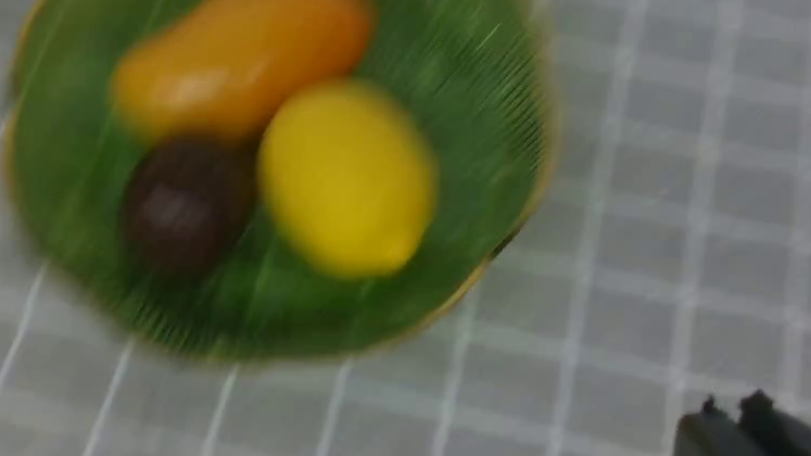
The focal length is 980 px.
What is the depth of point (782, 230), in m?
0.461
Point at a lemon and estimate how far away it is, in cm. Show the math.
Pixel: (345, 162)
Edge pixels: (293, 96), (405, 264)
Size in pixels = √((405 − 293)² + (264 − 96)²) = 202 px
True size ≈ 8.7 cm
Distance from the camera = focal length × true size ÷ size in pixels = 980 × 8.7 ÷ 202 = 42.2 cm
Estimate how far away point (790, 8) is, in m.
0.507
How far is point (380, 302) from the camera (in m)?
0.435
